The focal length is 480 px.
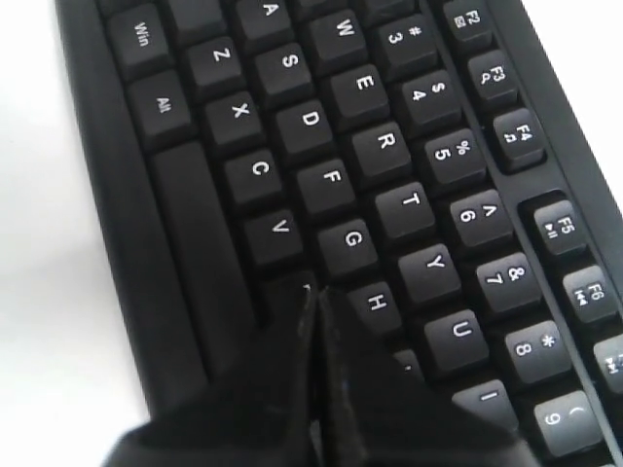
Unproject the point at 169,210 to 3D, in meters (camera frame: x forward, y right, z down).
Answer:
(0.142, -0.042, -0.001)

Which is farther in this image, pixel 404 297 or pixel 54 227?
pixel 54 227

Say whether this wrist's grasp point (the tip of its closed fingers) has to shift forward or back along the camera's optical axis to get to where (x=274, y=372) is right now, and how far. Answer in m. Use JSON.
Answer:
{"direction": "back", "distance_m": 0.044}

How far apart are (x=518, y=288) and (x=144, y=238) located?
0.352 feet

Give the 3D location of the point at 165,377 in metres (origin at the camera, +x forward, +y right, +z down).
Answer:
(0.137, -0.041, 0.046)

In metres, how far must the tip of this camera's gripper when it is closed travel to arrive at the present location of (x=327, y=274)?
0.02

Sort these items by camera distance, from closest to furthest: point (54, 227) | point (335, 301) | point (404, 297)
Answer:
1. point (335, 301)
2. point (404, 297)
3. point (54, 227)

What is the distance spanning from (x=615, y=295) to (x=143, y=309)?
0.13 m

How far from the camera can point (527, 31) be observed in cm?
14.6

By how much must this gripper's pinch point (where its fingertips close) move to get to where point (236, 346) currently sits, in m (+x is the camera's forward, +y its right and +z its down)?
(0.014, -0.022, 0.003)

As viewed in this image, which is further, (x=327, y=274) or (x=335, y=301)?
(x=327, y=274)

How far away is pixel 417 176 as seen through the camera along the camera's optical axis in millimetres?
141

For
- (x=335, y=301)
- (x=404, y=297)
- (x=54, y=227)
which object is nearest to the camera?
(x=335, y=301)

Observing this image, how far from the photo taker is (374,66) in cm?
14.4

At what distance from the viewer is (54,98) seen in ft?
0.55

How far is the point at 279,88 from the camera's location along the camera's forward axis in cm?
14.4

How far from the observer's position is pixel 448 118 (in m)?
0.14

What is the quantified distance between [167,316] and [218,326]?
1.6cm

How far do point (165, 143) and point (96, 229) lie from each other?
0.128 feet

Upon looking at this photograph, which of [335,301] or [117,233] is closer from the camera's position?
[335,301]

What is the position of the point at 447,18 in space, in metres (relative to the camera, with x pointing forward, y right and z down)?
(0.145, 0.041, -0.059)

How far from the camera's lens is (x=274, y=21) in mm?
148

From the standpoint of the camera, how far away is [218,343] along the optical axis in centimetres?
13.5

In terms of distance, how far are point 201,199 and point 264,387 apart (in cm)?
8.1

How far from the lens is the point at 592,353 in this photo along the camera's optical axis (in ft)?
0.42

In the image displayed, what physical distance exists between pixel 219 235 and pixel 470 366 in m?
0.08

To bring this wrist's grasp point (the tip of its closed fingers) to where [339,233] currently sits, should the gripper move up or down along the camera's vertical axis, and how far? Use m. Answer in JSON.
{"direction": "up", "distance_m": 0.029}
